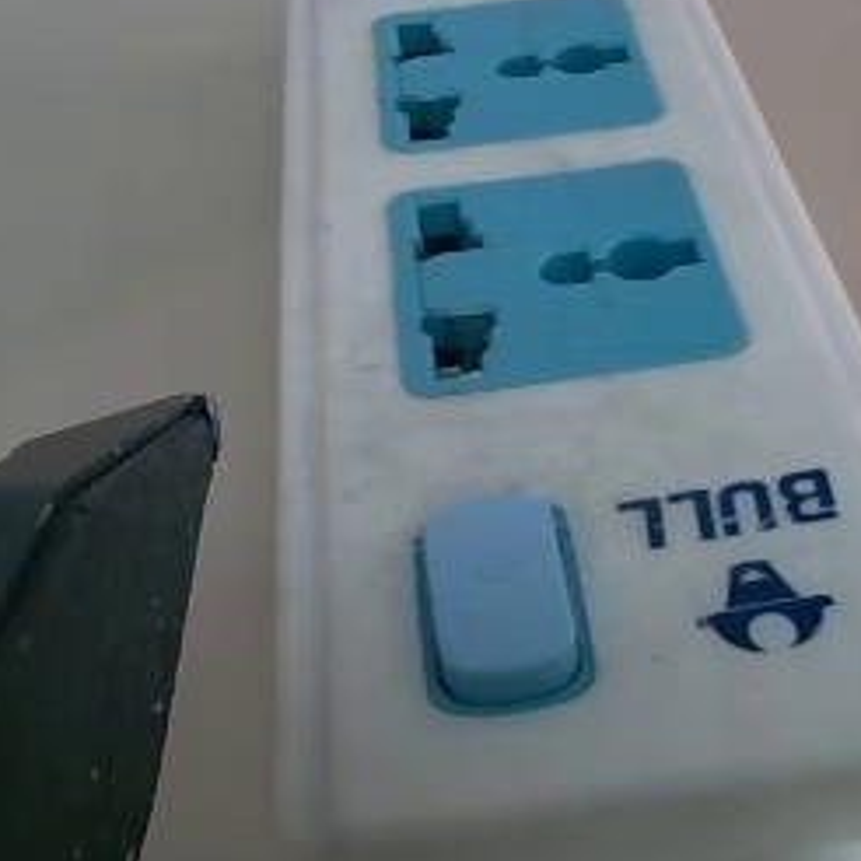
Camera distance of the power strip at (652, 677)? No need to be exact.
Close to 10 centimeters.

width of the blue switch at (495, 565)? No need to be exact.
1 centimeter or so.

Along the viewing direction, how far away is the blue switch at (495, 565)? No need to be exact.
Estimated at 10 centimeters.

